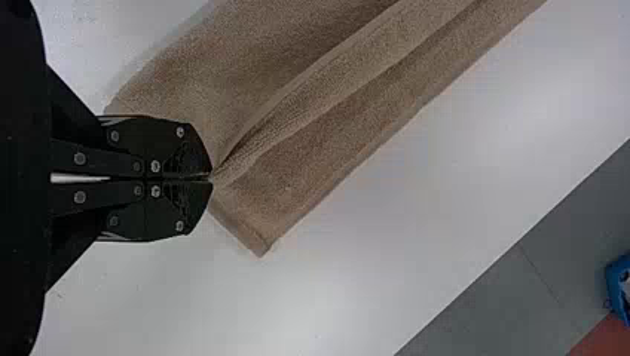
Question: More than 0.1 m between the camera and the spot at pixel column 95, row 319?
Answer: Yes.

